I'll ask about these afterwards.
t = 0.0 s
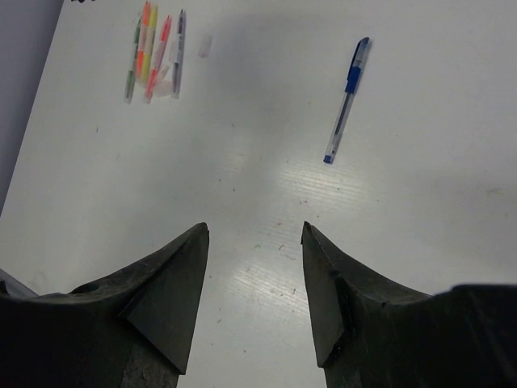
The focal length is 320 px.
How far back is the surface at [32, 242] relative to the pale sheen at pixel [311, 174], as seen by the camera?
about 0.213m
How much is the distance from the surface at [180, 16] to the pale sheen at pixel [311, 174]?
about 0.341m
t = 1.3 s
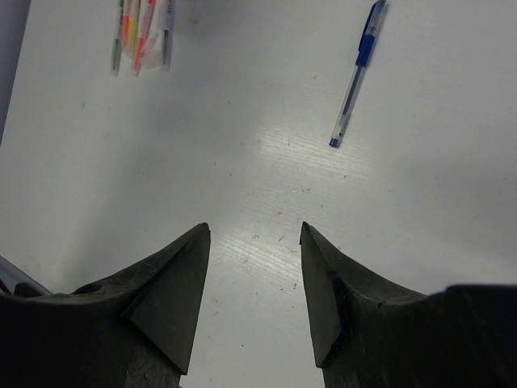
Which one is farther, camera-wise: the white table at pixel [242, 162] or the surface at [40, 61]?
the surface at [40, 61]
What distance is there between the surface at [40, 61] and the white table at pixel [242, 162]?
about 0.466m
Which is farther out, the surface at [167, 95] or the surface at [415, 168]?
the surface at [167, 95]
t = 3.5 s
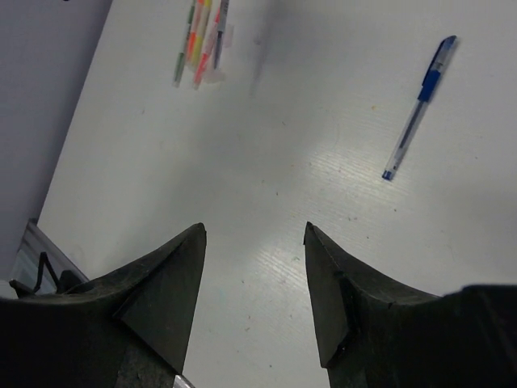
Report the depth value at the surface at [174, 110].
about 0.499m
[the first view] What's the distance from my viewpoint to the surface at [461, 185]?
about 0.306m
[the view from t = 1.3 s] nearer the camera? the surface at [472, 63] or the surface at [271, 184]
the surface at [472, 63]
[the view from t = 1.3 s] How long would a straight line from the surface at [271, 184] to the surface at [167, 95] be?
about 0.198m
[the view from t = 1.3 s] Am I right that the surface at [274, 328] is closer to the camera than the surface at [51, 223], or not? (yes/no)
yes
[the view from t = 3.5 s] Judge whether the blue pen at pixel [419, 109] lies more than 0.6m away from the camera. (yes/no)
no
